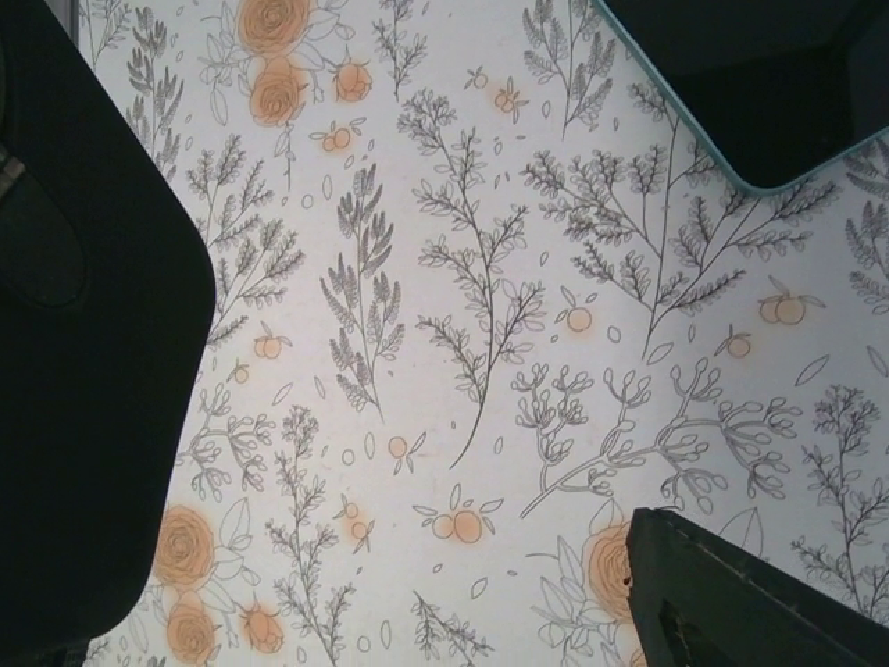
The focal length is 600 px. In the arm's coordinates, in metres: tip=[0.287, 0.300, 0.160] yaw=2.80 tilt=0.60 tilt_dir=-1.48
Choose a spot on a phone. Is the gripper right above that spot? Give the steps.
Phone: pixel (791, 77)
Going straight down, the gripper lands at: (478, 457)
Offset right in the image ≈ 0.111 m
Offset up in the image ≈ 0.133 m
Image right, in the arm's axes = (cos(yaw), sin(yaw)) = (cos(2.80), sin(2.80)) = (-0.942, 0.335)
Image up, in the arm's axes = (-sin(yaw), cos(yaw)) = (-0.335, -0.942)
Move = offset right × image right + offset up × image up = 0.111 × (-0.942, 0.335) + 0.133 × (-0.335, -0.942) = (-0.149, -0.088) m
Target = tip + move = (0.287, 0.300) + (-0.149, -0.088) = (0.138, 0.212) m
Distance to move = √((-0.149)² + (-0.088)²) = 0.173 m
Lined up (within 0.02 m)? 0.173 ≥ 0.02, so no
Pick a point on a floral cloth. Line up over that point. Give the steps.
Floral cloth: pixel (545, 339)
Going straight down, the gripper lands at: (478, 457)
Offset right in the image ≈ 0.027 m
Offset up in the image ≈ 0.046 m
Image right, in the arm's axes = (cos(yaw), sin(yaw)) = (cos(2.80), sin(2.80)) = (-0.942, 0.335)
Image up, in the arm's axes = (-sin(yaw), cos(yaw)) = (-0.335, -0.942)
Move = offset right × image right + offset up × image up = 0.027 × (-0.942, 0.335) + 0.046 × (-0.335, -0.942) = (-0.041, -0.034) m
Target = tip + move = (0.287, 0.300) + (-0.041, -0.034) = (0.246, 0.266) m
Distance to move = √((-0.041)² + (-0.034)²) = 0.053 m
Lined up already (within 0.02 m)? 0.053 ≥ 0.02, so no
